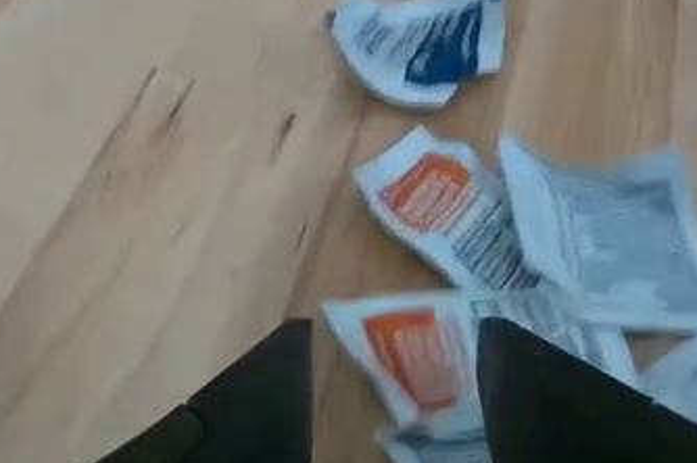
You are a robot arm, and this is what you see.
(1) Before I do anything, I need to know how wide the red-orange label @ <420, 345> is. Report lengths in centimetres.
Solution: 1.6 cm
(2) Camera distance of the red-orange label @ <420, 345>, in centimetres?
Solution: 13.6 cm
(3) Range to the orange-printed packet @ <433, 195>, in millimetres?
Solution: 153 mm
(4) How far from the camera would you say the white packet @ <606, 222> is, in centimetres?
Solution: 15.3 cm
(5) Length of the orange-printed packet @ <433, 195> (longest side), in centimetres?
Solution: 4.4 cm
